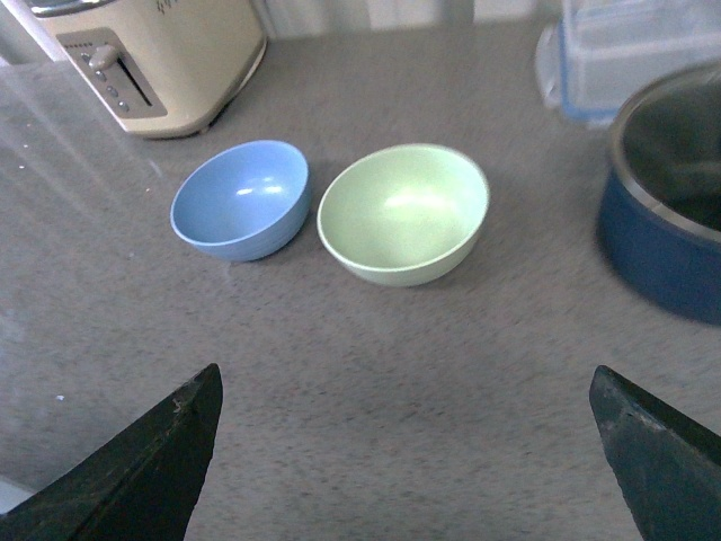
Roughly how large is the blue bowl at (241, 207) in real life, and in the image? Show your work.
Physical size ~ 12.6 cm
Opposite edges: (180, 236), (308, 172)
Apparent size = sqrt((308 - 180)**2 + (236 - 172)**2) = 143 px
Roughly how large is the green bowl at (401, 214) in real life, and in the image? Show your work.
Physical size ~ 12.9 cm
Opposite edges: (318, 215), (484, 215)
Apparent size = 484 - 318 = 166 px
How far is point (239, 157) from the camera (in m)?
0.447
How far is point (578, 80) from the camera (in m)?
0.408
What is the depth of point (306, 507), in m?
0.284
